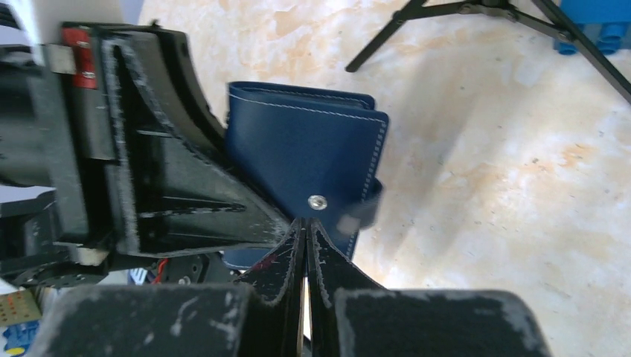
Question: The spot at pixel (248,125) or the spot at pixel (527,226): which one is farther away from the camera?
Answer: The spot at pixel (527,226) is farther.

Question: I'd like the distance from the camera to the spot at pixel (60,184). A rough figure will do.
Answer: It's roughly 127 mm from the lens.

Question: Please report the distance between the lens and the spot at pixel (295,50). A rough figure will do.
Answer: Its depth is about 302 mm.

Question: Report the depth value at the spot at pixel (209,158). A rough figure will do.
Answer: About 143 mm from the camera.

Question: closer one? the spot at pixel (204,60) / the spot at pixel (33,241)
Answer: It looks like the spot at pixel (33,241) is nearer.

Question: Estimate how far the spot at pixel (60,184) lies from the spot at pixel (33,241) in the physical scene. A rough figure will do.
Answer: Looks like 212 mm.

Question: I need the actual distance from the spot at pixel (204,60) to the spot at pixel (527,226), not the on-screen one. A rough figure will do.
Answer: approx 370 mm

